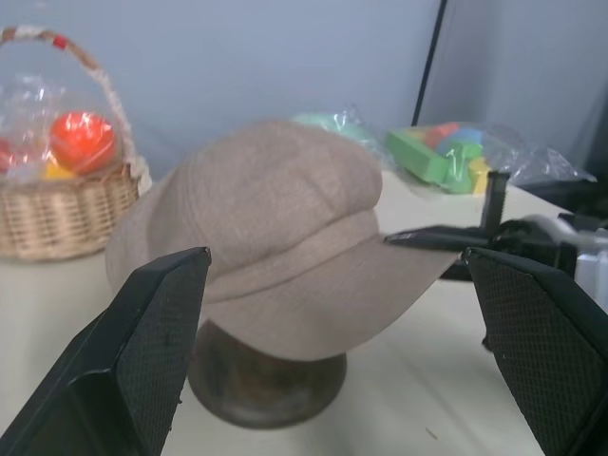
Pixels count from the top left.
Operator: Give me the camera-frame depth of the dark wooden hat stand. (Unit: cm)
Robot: 32.0 centimetres
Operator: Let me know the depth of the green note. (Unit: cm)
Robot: There isn't a green note in this view.
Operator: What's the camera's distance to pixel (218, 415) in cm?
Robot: 31.0 centimetres
